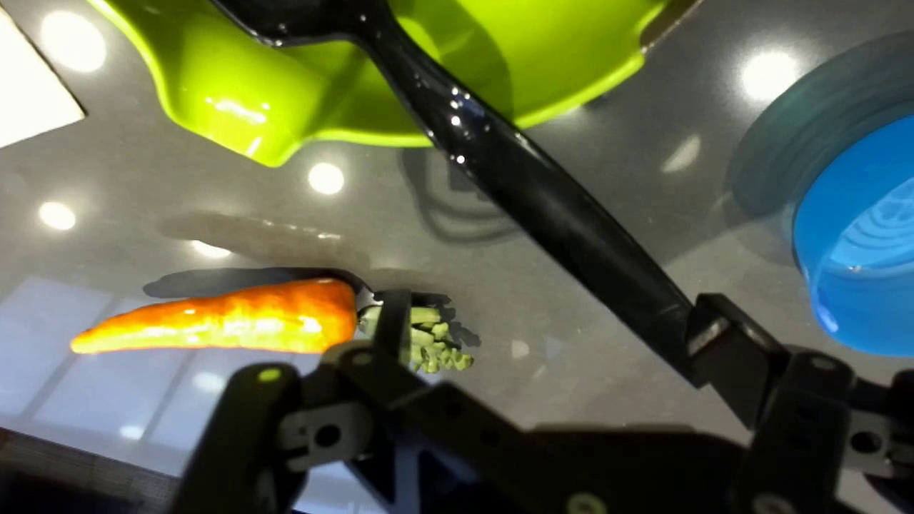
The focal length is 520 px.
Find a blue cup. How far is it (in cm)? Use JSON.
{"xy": [855, 211], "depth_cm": 21.1}
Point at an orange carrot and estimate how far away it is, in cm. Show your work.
Pixel: (293, 316)
Edge pixels: (92, 328), (355, 314)
Size in the image = sqrt((355 - 92)**2 + (328 - 314)**2) = 263 px
Real size ~ 13.0 cm
Depth = focal length * real size / size in the image = 520 * 13.0 / 263 = 25.7 cm
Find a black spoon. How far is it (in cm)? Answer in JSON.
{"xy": [515, 173], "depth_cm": 13.0}
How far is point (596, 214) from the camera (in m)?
0.135
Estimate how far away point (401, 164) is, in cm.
25.4
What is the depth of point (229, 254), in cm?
29.5
